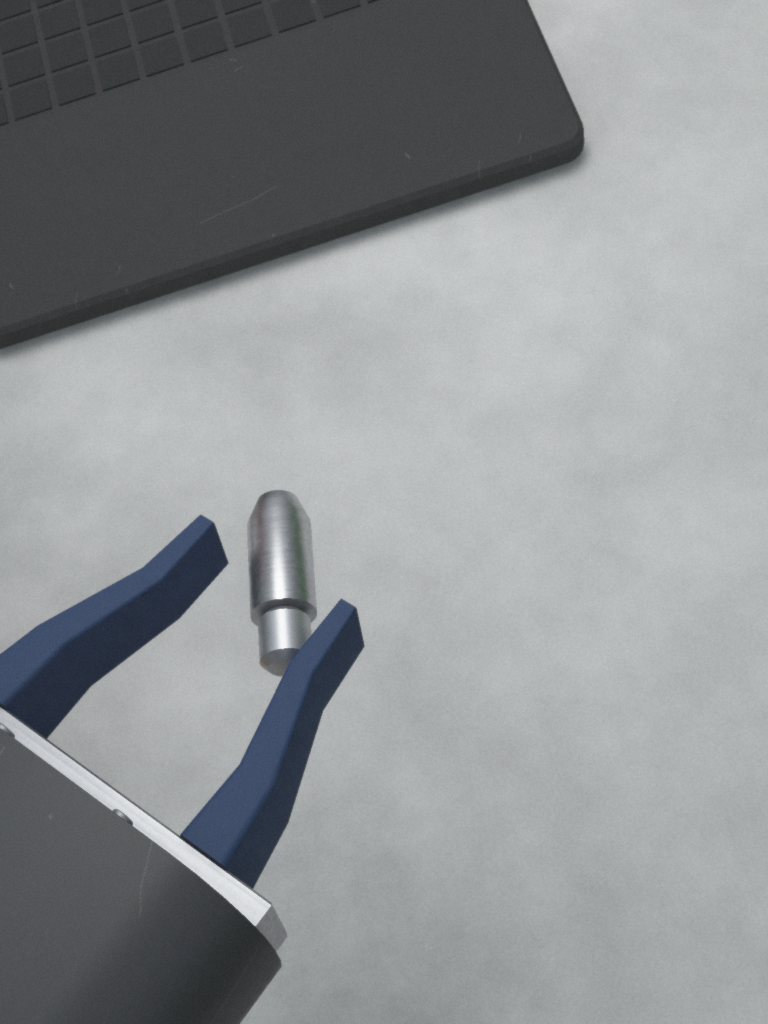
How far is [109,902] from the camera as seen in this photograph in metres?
0.246

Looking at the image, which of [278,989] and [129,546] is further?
[129,546]

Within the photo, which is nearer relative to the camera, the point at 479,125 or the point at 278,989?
the point at 278,989

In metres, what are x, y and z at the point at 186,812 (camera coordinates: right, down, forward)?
(-0.064, 0.097, 0.421)

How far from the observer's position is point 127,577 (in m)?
0.305

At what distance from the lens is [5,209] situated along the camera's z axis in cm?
51.7

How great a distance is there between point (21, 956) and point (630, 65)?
0.409 m

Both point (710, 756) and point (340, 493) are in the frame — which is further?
point (340, 493)

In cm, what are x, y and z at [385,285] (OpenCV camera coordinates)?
(0.1, -8.5, 49.0)

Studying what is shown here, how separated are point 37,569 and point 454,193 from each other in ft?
0.683

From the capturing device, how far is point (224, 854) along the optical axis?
0.264 m

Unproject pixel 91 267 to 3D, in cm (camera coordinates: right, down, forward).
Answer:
(-11.2, -9.4, 49.9)

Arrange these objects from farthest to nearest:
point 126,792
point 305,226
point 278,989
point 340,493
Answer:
1. point 305,226
2. point 340,493
3. point 126,792
4. point 278,989

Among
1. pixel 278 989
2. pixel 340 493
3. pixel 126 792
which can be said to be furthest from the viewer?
pixel 340 493

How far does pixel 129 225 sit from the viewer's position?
1.655 feet

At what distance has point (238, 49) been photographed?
1.745ft

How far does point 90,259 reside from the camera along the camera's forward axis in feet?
1.643

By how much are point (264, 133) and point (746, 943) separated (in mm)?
341

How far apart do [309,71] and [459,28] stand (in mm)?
62

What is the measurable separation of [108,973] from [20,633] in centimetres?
23.2

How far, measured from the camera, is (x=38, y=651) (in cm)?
29.4

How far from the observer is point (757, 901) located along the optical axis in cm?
38.3

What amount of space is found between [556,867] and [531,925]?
0.019 meters
